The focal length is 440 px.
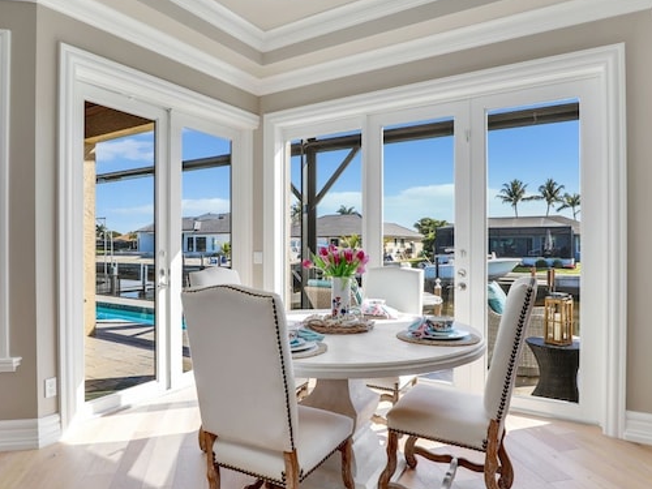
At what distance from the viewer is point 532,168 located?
3.10 metres

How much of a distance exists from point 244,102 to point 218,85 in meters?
0.33

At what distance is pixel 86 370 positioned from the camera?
288 cm

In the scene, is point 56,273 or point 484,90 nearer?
point 56,273

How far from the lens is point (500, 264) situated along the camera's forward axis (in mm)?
3200

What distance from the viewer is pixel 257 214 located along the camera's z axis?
13.6 ft

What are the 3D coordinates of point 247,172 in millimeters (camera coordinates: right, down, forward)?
(-742, -667, 4120)

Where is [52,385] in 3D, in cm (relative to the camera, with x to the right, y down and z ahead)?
(-160, 82, 250)

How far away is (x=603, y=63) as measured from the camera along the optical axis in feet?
9.08

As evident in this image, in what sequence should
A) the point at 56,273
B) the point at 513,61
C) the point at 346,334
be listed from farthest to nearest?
the point at 513,61 > the point at 56,273 > the point at 346,334

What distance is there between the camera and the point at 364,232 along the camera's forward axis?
372 centimetres

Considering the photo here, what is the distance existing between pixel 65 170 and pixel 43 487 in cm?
170

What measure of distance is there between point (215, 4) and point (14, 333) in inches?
98.3

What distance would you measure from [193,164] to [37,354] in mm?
1855

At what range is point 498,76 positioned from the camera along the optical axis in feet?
10.1

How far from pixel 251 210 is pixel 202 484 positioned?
2.52m

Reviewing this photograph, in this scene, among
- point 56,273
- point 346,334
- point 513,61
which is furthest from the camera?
point 513,61

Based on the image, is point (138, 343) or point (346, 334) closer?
point (346, 334)

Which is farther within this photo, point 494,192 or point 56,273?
point 494,192

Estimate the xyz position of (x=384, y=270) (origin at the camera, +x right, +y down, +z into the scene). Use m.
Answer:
(0.40, 0.18, 3.12)

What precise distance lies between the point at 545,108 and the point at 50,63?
10.2 feet

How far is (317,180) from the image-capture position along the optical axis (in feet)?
13.3

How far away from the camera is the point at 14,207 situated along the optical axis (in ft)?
7.90
